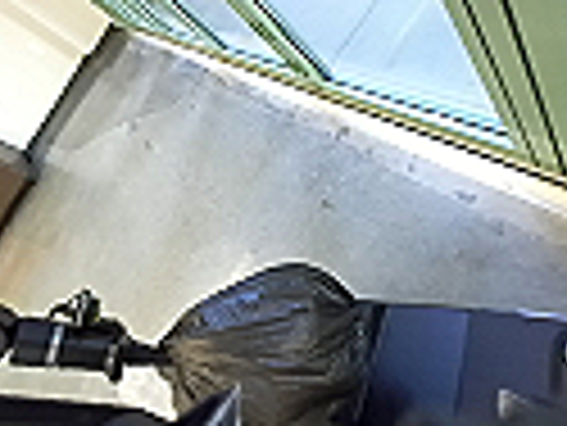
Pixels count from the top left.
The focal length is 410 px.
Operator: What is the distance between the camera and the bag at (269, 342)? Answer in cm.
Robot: 58.1 cm
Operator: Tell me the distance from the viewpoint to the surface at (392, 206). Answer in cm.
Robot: 114.1 cm
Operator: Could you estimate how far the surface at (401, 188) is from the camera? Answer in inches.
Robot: 45.1 in
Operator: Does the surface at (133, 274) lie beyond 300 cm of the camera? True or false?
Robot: False
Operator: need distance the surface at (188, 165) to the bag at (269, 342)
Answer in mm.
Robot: 1555 mm
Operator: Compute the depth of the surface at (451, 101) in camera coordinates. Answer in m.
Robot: 1.062 m
